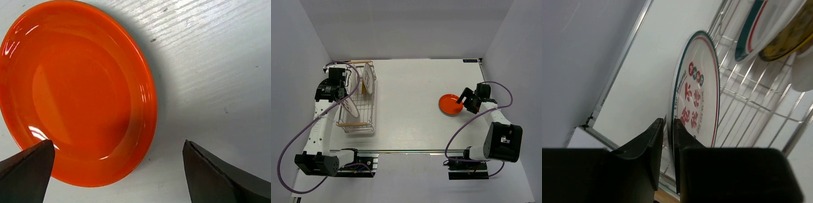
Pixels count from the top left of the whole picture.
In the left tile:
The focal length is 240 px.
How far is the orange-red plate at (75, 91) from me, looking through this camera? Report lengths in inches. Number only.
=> 8.2
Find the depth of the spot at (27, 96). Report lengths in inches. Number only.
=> 8.9
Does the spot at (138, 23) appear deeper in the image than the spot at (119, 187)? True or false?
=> False
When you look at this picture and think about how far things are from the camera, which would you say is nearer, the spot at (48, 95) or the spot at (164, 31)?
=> spot at (164, 31)
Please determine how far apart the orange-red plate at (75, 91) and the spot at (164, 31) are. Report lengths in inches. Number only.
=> 3.5
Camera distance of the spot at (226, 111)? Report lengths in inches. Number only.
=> 7.0
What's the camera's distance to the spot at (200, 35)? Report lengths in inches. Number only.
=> 6.7
